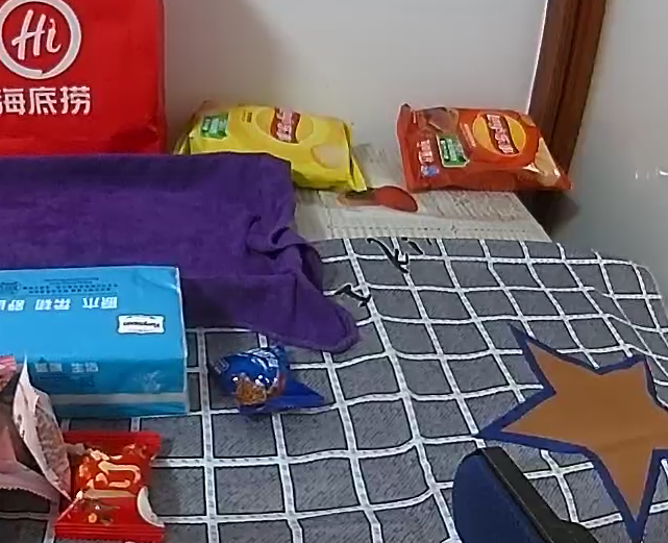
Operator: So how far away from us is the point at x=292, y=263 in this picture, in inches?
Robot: 18.0
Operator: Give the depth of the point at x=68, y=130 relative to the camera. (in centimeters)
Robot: 55.6
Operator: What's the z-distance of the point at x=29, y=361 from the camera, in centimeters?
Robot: 32.1
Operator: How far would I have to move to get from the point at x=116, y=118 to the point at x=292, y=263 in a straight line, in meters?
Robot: 0.239
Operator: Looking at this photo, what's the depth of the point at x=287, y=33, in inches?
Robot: 26.3
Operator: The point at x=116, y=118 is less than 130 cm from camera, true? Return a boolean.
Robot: True
